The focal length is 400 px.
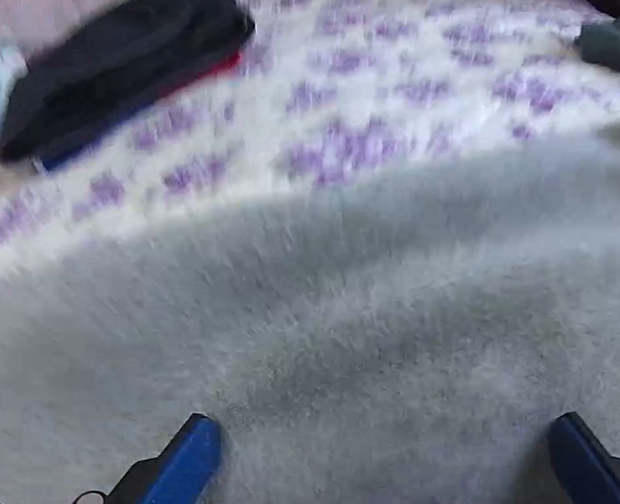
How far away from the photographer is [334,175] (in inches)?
7.86

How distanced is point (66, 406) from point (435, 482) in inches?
5.20

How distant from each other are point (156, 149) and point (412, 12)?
39.5 centimetres

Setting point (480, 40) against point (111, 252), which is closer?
point (111, 252)

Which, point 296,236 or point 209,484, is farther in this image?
point 296,236

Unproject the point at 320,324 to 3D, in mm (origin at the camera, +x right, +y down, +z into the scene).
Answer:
(3, 24, 130)

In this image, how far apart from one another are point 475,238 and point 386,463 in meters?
0.088

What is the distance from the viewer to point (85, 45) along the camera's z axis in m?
0.339

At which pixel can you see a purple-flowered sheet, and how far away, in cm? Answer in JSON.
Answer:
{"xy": [389, 74], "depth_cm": 30.1}

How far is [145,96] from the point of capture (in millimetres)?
324

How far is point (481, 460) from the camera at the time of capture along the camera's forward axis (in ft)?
0.297

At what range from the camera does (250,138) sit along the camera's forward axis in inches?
9.83

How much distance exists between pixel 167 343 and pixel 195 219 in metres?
0.075

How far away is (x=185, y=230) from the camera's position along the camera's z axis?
0.187 metres

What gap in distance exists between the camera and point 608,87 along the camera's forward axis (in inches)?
9.92

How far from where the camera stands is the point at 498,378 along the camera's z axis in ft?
0.346

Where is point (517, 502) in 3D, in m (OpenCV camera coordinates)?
(0.053, 0.066, 0.080)

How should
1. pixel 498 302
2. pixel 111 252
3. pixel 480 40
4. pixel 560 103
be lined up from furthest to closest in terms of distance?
pixel 480 40 → pixel 560 103 → pixel 111 252 → pixel 498 302
